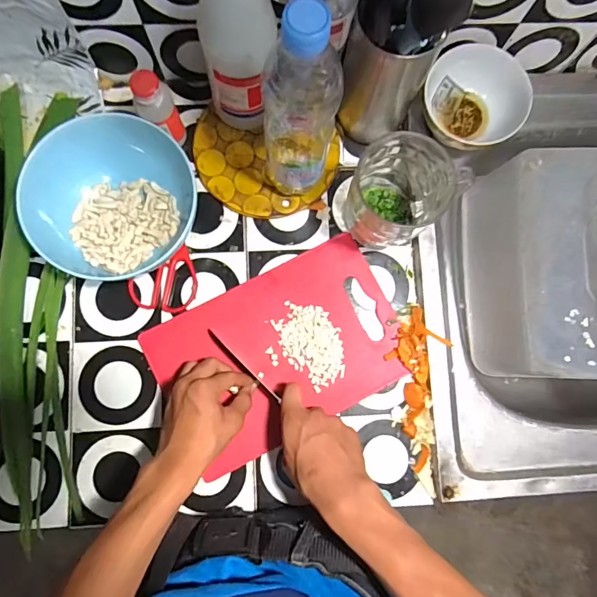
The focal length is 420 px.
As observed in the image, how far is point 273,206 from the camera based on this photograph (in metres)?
0.499

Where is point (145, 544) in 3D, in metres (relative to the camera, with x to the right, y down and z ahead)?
(-0.122, 0.196, 0.336)

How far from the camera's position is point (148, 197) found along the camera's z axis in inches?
18.83

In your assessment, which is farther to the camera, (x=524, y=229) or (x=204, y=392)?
(x=524, y=229)

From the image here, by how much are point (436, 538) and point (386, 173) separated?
1013 mm

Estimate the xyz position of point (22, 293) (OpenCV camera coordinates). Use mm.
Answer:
(-307, -6, 470)

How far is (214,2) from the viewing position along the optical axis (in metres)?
0.347

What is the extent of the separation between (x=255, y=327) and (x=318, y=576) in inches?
9.73

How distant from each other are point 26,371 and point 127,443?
0.135 metres

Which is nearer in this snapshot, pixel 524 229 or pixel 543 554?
pixel 524 229

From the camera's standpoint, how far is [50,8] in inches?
15.81

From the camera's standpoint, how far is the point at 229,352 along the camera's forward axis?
1.565 feet

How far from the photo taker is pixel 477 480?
468mm

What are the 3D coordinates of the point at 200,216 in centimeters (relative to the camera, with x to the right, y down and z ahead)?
(-11.6, -9.8, 50.0)

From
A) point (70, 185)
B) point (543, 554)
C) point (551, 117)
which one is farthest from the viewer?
point (543, 554)

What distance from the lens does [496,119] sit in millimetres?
484

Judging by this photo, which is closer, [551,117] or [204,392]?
[204,392]

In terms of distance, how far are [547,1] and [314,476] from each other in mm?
508

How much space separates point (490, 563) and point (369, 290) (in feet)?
3.541

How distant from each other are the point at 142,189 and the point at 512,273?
17.06 inches

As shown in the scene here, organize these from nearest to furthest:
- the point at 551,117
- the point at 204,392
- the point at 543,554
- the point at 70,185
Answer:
the point at 204,392
the point at 70,185
the point at 551,117
the point at 543,554

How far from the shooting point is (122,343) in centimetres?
47.9

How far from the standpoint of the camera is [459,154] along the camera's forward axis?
511mm
